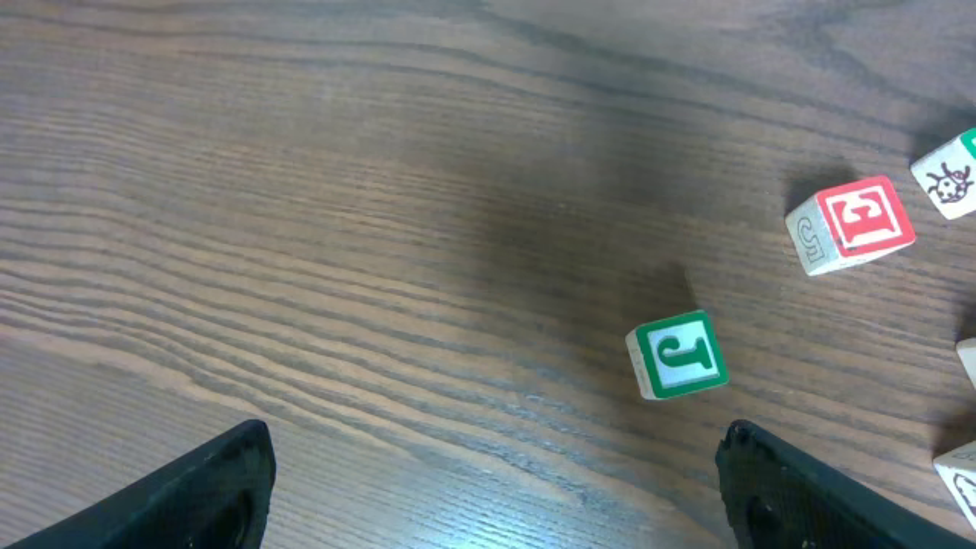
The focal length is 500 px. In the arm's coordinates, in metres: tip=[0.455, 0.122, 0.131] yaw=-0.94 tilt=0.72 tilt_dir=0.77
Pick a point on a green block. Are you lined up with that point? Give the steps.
Green block: at (673, 343)
Spot straight below the gripper: (523, 425)
Gap right in the picture: about 0.061 m
Gap up in the picture: about 0.033 m
Picture right, in the arm's axes = (cos(yaw), sin(yaw)) = (cos(-0.94), sin(-0.94)) = (0.590, -0.808)
Picture up, in the arm's axes = (-sin(yaw), cos(yaw)) = (0.808, 0.590)
Move = gap right * picture right + gap up * picture up = 0.061 * (0.590, -0.808) + 0.033 * (0.808, 0.590) = (0.063, -0.030) m
Target = tip + move = (0.455, 0.122) + (0.063, -0.030) = (0.518, 0.092) m
Distance to move = sqrt(0.063^2 + (-0.030)^2) = 0.070 m
Lined up (within 0.02 m)? 0.070 >= 0.02, so no
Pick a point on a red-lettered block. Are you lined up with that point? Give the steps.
Red-lettered block: at (848, 226)
Spot straight below the gripper: (523, 425)
Gap right in the picture: about 0.134 m
Gap up in the picture: about 0.080 m
Picture right, in the arm's axes = (cos(yaw), sin(yaw)) = (cos(-0.94), sin(-0.94)) = (0.590, -0.808)
Picture up, in the arm's axes = (-sin(yaw), cos(yaw)) = (0.808, 0.590)
Move = gap right * picture right + gap up * picture up = 0.134 * (0.590, -0.808) + 0.080 * (0.808, 0.590) = (0.144, -0.061) m
Target = tip + move = (0.455, 0.122) + (0.144, -0.061) = (0.599, 0.061) m
Distance to move = sqrt(0.144^2 + (-0.061)^2) = 0.156 m
Lined up (within 0.02 m)? 0.156 >= 0.02, so no
